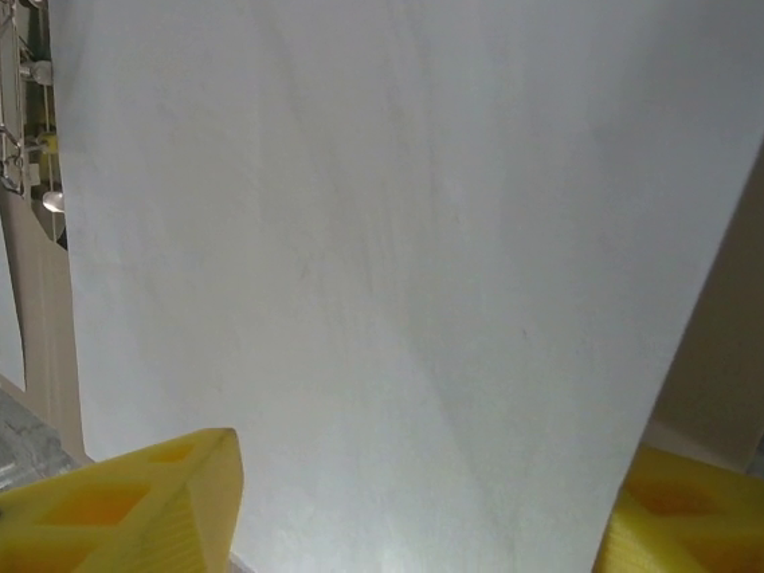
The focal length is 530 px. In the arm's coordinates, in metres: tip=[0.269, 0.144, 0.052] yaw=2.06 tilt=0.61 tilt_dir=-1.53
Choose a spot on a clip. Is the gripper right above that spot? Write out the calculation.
Clip: at (11, 75)
Spot straight below the gripper: (469, 371)
Gap right in the picture ≈ -0.181 m
Gap up in the picture ≈ 0.084 m
Picture right, in the arm's axes = (cos(yaw), sin(yaw)) = (cos(2.06), sin(2.06)) = (-0.470, 0.883)
Picture up, in the arm's axes = (-sin(yaw), cos(yaw)) = (-0.883, -0.470)
Move = gap right × picture right + gap up × picture up = -0.181 × (-0.470, 0.883) + 0.084 × (-0.883, -0.470) = (0.011, -0.199) m
New position = tip + move = (0.269, 0.144) + (0.011, -0.199) = (0.280, -0.055) m
Length of the move = √(0.011² + (-0.199)²) = 0.199 m
Lined up (within 0.02 m)? 0.199 ≥ 0.02, so no
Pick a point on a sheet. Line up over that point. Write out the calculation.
Sheet: at (390, 224)
Spot straight below the gripper: (469, 371)
Gap right in the picture ≈ -0.021 m
Gap up in the picture ≈ 0.034 m
Picture right, in the arm's axes = (cos(yaw), sin(yaw)) = (cos(2.06), sin(2.06)) = (-0.470, 0.883)
Picture up, in the arm's axes = (-sin(yaw), cos(yaw)) = (-0.883, -0.470)
Move = gap right × picture right + gap up × picture up = -0.021 × (-0.470, 0.883) + 0.034 × (-0.883, -0.470) = (-0.020, -0.035) m
New position = tip + move = (0.269, 0.144) + (-0.020, -0.035) = (0.249, 0.109) m
Length of the move = √((-0.020)² + (-0.035)²) = 0.040 m
Lined up before the move (within 0.02 m)? 0.040 ≥ 0.02, so no
